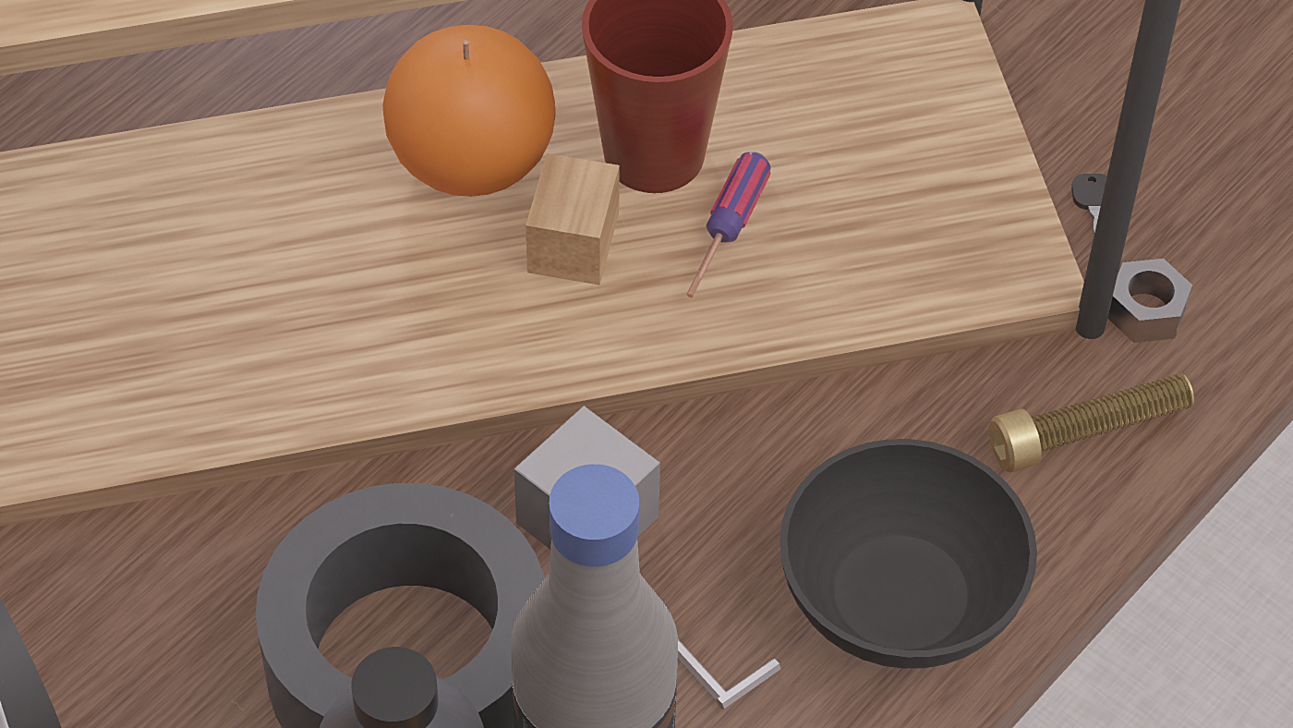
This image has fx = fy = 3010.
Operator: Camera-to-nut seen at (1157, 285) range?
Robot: 134 cm.
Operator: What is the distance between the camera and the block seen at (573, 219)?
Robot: 130 cm.
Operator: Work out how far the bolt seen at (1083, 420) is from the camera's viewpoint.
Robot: 128 cm.
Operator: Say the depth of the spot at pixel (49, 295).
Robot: 132 cm.
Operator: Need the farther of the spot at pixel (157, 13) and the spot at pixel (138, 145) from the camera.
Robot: The spot at pixel (138, 145).
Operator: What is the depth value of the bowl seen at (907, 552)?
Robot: 126 cm.
